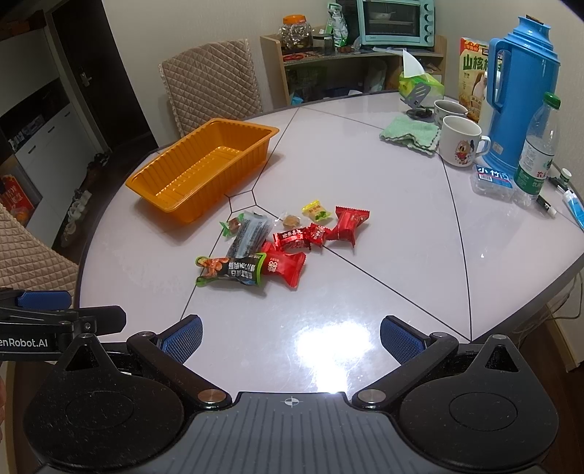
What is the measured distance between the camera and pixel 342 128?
1.963 ft

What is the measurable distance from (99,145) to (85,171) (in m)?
0.456

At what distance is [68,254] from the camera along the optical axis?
162.0 cm

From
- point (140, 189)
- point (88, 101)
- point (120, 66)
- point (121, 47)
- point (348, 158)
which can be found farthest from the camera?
point (88, 101)

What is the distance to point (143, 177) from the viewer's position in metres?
0.503

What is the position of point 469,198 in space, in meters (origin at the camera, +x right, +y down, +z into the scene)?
(0.319, -0.096, 0.407)

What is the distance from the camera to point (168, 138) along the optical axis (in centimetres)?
142.8

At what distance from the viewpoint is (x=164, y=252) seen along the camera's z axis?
1.416 ft

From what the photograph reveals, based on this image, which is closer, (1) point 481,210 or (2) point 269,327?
(2) point 269,327

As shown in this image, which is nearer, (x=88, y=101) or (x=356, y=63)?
(x=356, y=63)

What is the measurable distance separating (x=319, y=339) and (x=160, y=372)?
0.262 m

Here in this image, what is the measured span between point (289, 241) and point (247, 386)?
20.3 cm

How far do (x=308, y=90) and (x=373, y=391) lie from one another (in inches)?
63.27

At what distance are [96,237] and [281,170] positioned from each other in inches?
17.19

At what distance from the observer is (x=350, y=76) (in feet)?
4.446

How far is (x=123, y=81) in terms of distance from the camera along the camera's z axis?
2.056 m

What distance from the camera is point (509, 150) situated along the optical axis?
0.390 m

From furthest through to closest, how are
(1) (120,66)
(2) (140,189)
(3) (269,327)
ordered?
1. (1) (120,66)
2. (2) (140,189)
3. (3) (269,327)

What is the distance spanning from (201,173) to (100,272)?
30.1 cm

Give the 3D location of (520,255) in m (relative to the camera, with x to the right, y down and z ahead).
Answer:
(0.365, 0.006, 0.320)

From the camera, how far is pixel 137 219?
50.2 centimetres

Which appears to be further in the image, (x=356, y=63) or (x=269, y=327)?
(x=356, y=63)

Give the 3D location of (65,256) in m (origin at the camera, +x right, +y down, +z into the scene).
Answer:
(-1.793, 0.033, 1.612)
